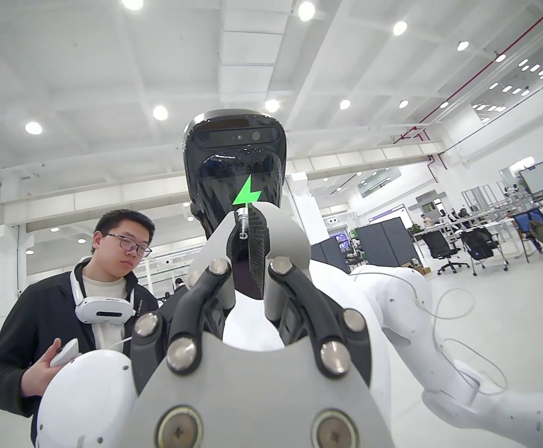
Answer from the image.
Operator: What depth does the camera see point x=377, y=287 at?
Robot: around 34 cm
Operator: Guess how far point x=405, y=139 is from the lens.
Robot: around 636 cm
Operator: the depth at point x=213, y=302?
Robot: around 8 cm
